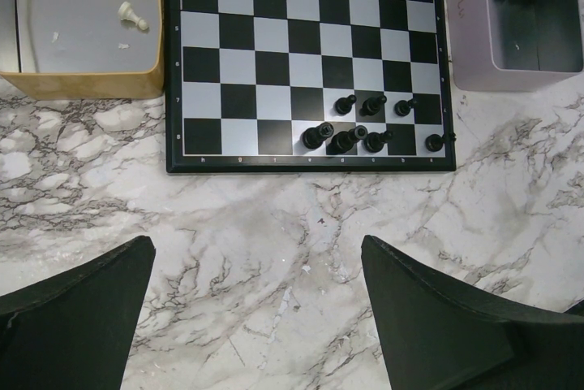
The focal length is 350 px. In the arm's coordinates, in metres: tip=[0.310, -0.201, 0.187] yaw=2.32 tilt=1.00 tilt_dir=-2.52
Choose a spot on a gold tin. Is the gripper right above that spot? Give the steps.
Gold tin: at (72, 82)
Going straight down, the gripper lands at: (224, 242)
Gap right in the image ≈ -0.119 m
Gap up in the image ≈ 0.120 m
Image right, in the arm's axes = (cos(yaw), sin(yaw)) = (cos(2.32), sin(2.32)) = (-0.681, 0.732)
Image up, in the arm's axes = (-sin(yaw), cos(yaw)) = (-0.732, -0.681)
Move = gap right × image right + gap up × image up = -0.119 × (-0.681, 0.732) + 0.120 × (-0.732, -0.681) = (-0.007, -0.169) m
New position = tip + move = (0.310, -0.201) + (-0.007, -0.169) = (0.303, -0.370) m
Length of the move = √((-0.007)² + (-0.169)²) = 0.169 m
Lined up (within 0.02 m)? 0.169 ≥ 0.02, so no
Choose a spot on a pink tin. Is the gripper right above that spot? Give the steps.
Pink tin: at (514, 77)
Going straight down, the gripper lands at: (224, 242)
Gap right in the image ≈ 0.284 m
Gap up in the image ≈ 0.165 m
Image right, in the arm's axes = (cos(yaw), sin(yaw)) = (cos(2.32), sin(2.32)) = (-0.681, 0.732)
Image up, in the arm's axes = (-sin(yaw), cos(yaw)) = (-0.732, -0.681)
Move = gap right × image right + gap up × image up = 0.284 × (-0.681, 0.732) + 0.165 × (-0.732, -0.681) = (-0.314, 0.096) m
New position = tip + move = (0.310, -0.201) + (-0.314, 0.096) = (-0.004, -0.105) m
Length of the move = √((-0.314)² + 0.096²) = 0.328 m
Lined up (within 0.02 m)? 0.328 ≥ 0.02, so no
